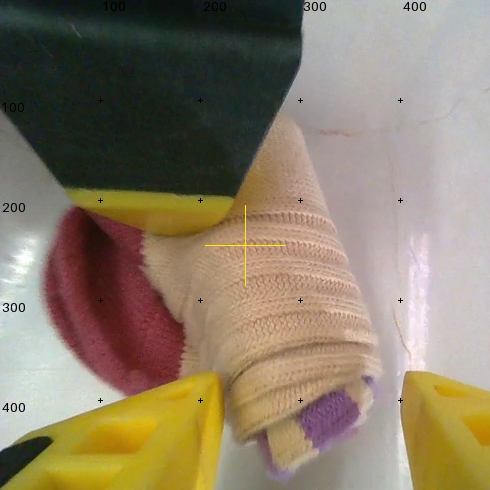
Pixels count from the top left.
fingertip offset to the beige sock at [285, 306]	0.2 inches left; 0.8 inches up; 0.3 inches forward
